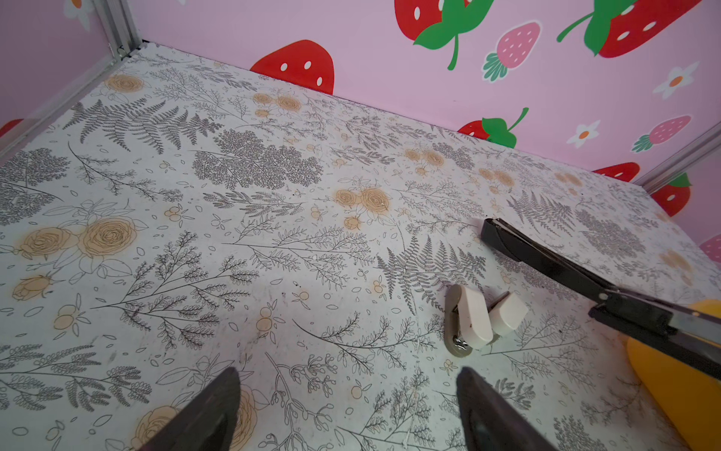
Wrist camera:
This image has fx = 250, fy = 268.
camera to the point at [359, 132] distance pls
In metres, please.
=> 0.427 m
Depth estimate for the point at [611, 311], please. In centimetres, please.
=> 23.9 cm
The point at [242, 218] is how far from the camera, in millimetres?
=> 271 mm
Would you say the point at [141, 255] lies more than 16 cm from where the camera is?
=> Yes
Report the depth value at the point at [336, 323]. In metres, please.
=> 0.236 m
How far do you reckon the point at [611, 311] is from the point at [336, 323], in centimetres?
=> 26.2 cm
